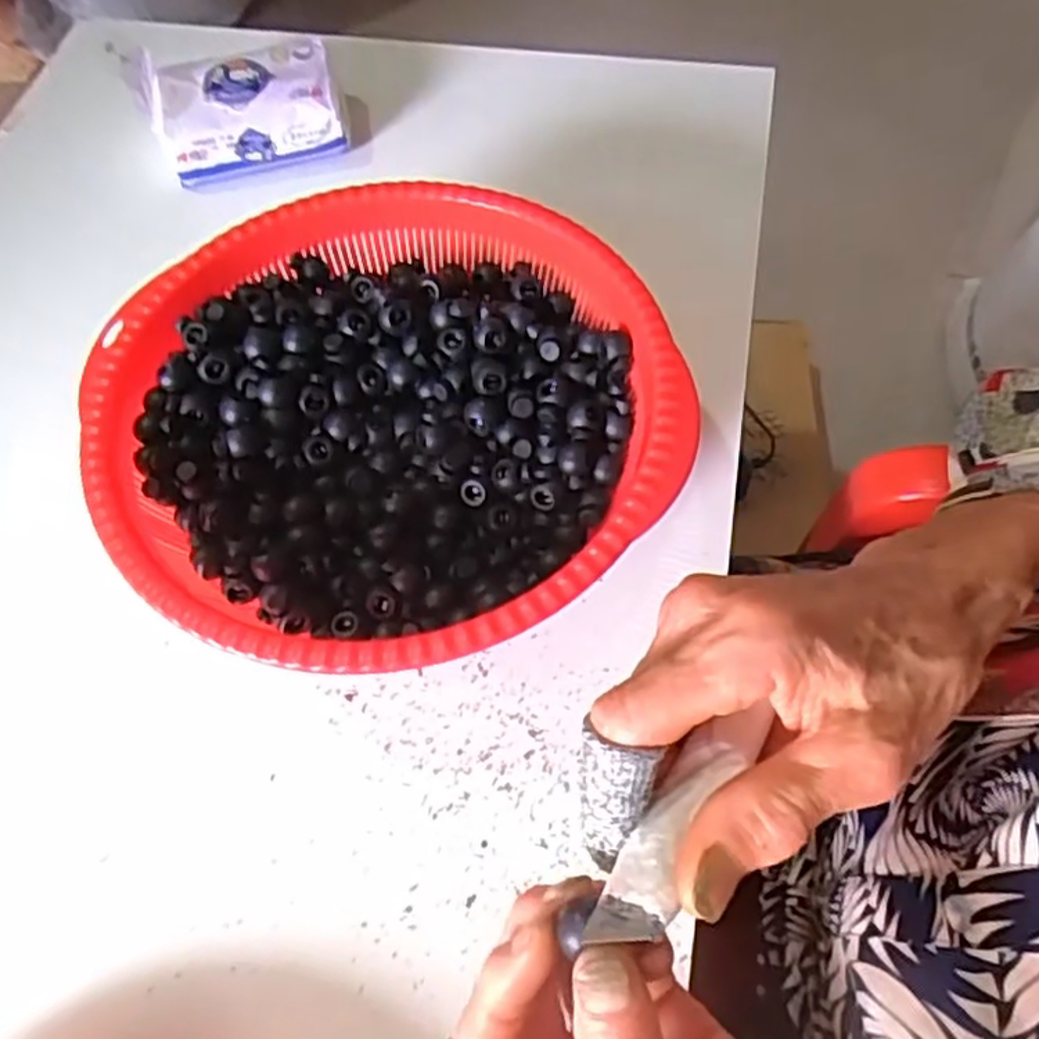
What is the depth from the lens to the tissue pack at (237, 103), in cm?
52.8
